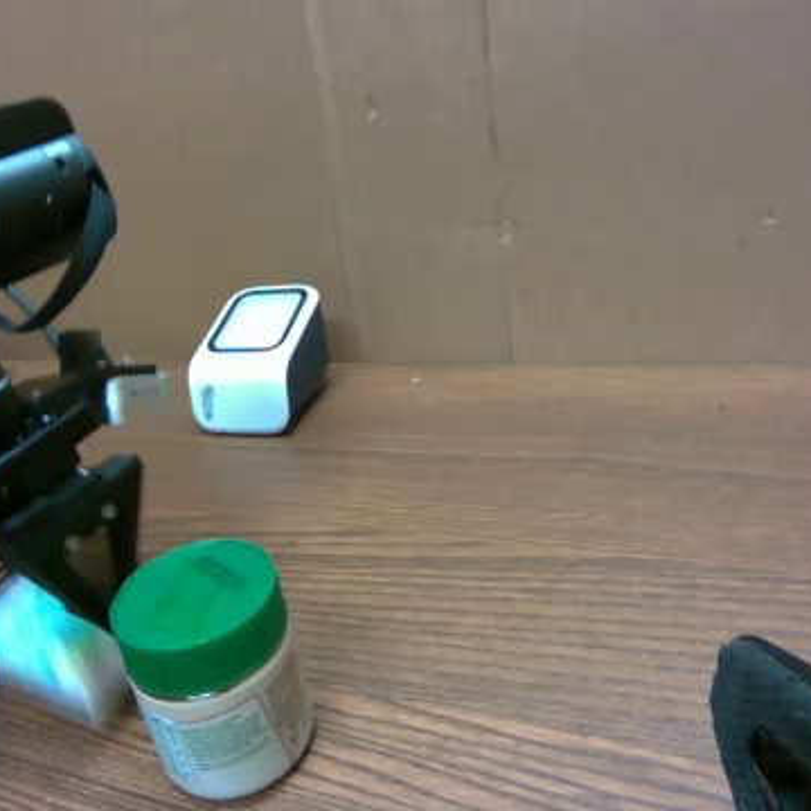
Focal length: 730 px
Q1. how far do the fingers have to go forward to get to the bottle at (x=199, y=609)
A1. 0.145 m

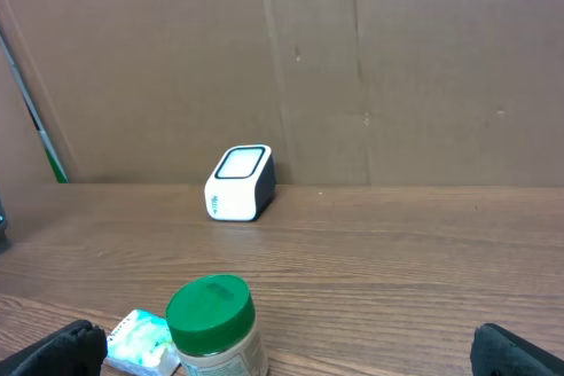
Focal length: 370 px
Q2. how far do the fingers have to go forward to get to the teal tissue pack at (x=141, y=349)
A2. 0.170 m

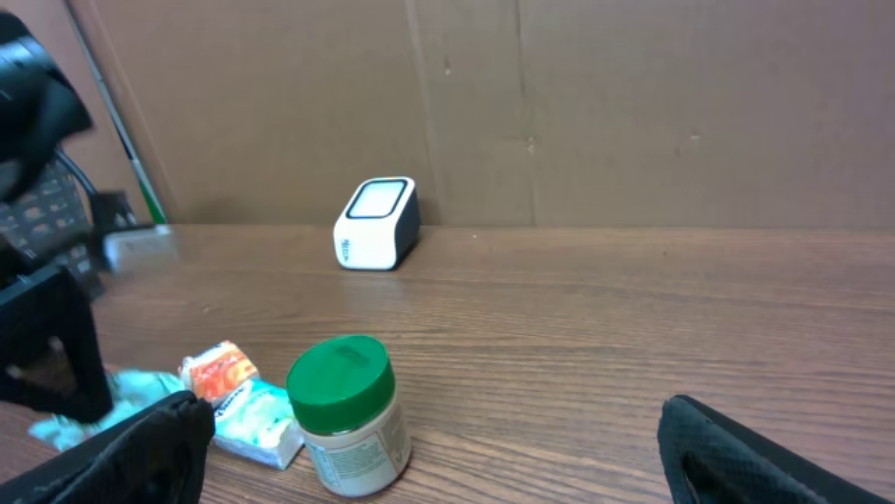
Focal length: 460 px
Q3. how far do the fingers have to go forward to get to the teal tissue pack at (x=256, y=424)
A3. 0.171 m

